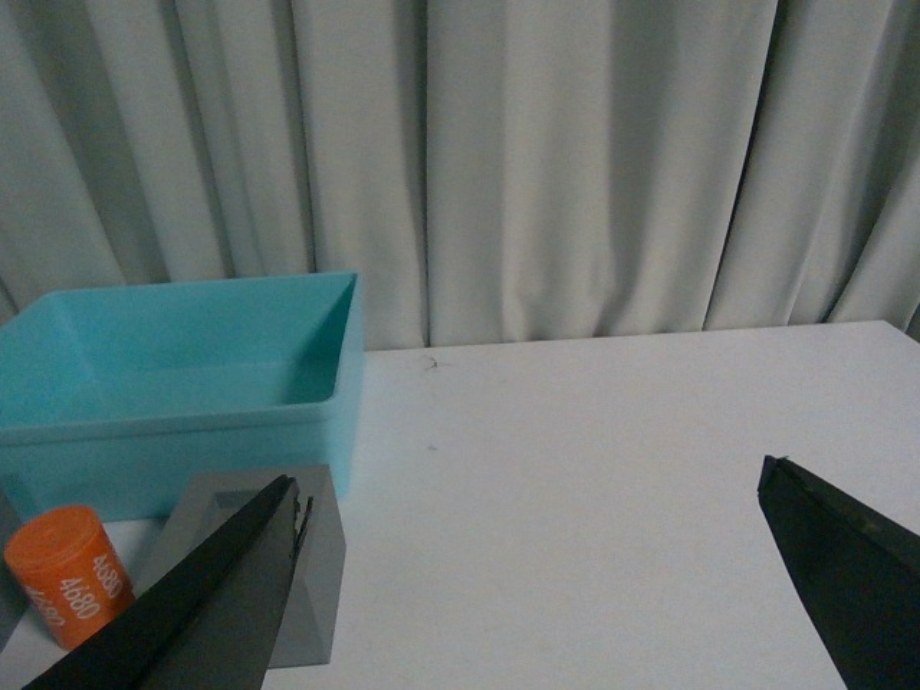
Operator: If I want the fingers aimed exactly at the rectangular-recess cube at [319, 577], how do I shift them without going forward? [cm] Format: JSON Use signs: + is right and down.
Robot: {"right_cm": -9.0, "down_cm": 21.0}
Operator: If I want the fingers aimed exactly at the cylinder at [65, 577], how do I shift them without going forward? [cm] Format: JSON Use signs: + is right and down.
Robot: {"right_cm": -23.1, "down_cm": 20.0}
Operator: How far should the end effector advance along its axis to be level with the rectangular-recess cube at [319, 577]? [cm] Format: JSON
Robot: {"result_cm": 14.6}
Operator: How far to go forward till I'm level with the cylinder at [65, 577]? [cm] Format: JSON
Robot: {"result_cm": 13.6}
